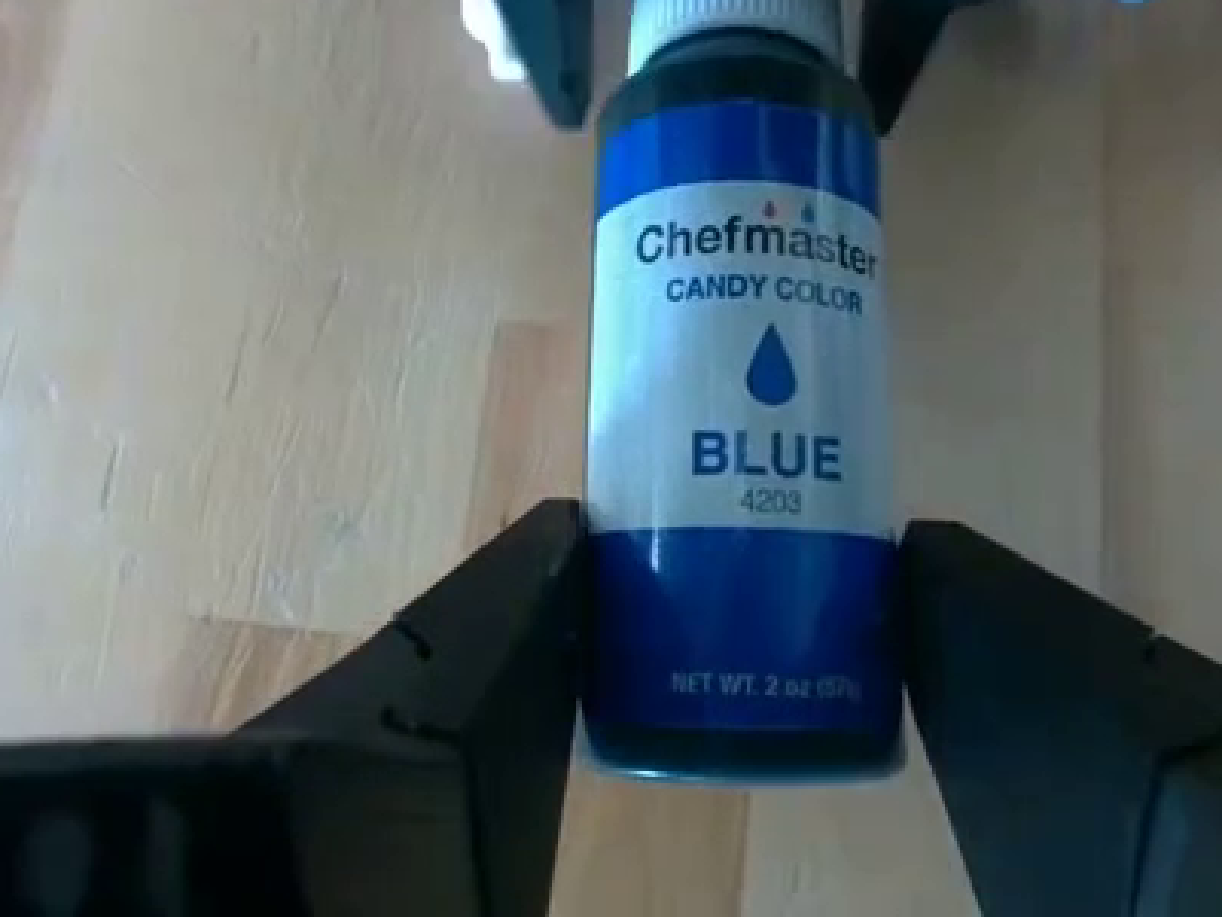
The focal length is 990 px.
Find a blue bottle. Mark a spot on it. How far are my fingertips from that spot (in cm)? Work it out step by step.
Where the fingertips would meet: at (754, 552), depth ≈ 11.0 cm
Blue bottle: at (742, 400), depth ≈ 9.7 cm
Forward = object depth - fingertip depth = 9.7 - 11.0 = -1.3 cm
Right of the fingertips ≈ -0.2 cm
Down from the fingertips ≈ -1.7 cm
Distance = √(forward² + right² + down²) = √((-1.3)² + (-0.2)² + (-1.7)²) = 2.1 cm
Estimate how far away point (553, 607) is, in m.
0.082
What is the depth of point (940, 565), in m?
0.094
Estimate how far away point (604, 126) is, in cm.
11.6
